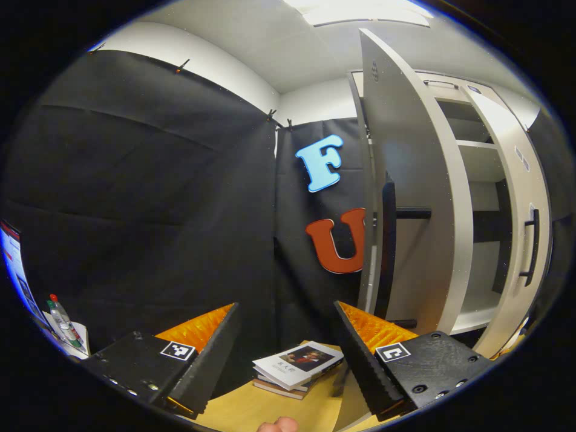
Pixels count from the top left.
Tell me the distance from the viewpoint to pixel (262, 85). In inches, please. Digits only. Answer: 66.7
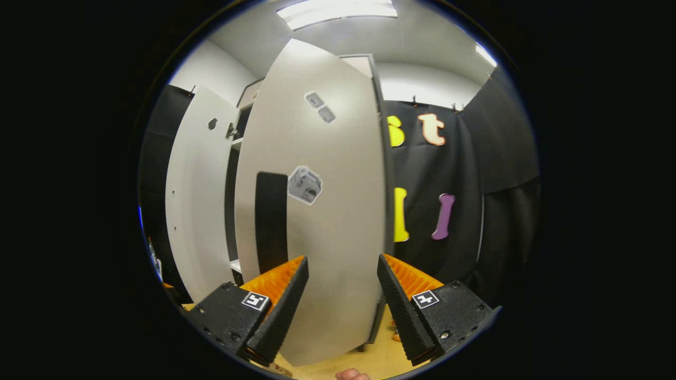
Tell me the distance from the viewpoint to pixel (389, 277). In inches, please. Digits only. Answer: 4.3
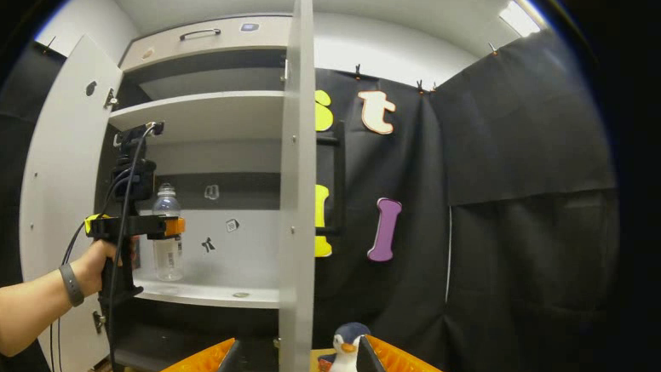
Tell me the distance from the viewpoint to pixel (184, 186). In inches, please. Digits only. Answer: 26.9
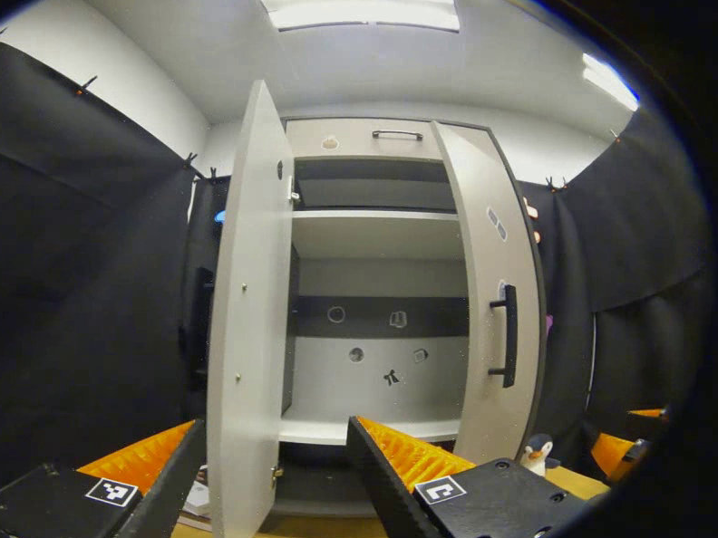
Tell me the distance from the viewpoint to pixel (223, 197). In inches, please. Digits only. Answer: 48.2
